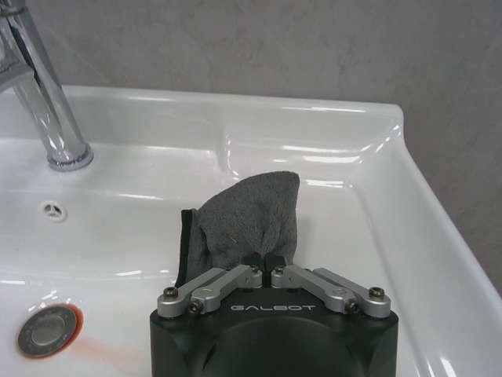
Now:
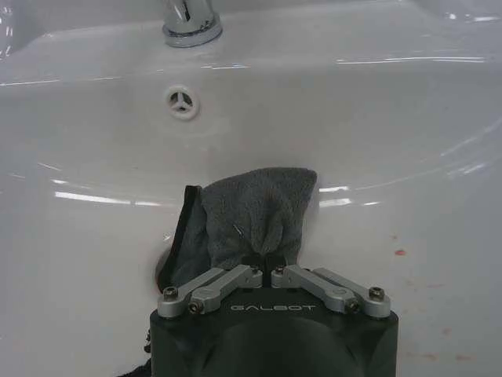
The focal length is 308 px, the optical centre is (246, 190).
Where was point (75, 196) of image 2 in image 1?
out of view
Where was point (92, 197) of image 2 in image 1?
out of view
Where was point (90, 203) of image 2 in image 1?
out of view
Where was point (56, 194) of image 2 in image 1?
out of view
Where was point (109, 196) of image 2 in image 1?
out of view
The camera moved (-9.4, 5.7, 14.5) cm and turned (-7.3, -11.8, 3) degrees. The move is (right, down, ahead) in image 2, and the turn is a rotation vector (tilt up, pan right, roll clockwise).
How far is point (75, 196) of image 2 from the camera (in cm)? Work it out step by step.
Match in image 1: out of view, so can't triangulate
Estimated depth ≈ 31.0 cm
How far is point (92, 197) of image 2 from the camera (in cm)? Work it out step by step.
Match in image 1: out of view, so can't triangulate
Estimated depth ≈ 30.9 cm
